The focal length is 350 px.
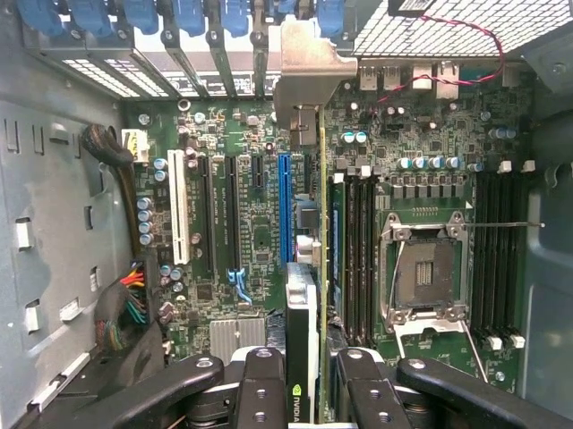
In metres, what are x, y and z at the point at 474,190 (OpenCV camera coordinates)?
(0.157, -0.023, 0.292)

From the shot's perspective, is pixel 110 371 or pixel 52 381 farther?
pixel 110 371

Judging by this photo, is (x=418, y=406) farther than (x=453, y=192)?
No

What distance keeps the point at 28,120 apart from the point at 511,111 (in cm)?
33.2

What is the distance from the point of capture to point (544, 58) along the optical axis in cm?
22.2

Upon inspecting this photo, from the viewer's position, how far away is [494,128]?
28.7cm

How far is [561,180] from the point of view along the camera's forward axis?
0.267m

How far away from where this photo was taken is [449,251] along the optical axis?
295mm

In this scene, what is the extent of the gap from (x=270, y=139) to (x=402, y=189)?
11.2 centimetres

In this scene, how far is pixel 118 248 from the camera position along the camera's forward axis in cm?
25.6

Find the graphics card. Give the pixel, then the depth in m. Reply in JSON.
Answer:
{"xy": [302, 321], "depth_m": 0.123}

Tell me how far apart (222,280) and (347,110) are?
0.551 ft

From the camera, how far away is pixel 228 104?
27.0cm

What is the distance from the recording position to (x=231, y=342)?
0.287 metres

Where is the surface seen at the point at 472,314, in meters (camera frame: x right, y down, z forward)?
(0.161, 0.083, 0.302)

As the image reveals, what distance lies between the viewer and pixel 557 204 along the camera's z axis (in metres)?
0.272

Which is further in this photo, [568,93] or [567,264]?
[567,264]

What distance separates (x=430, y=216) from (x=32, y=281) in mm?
272
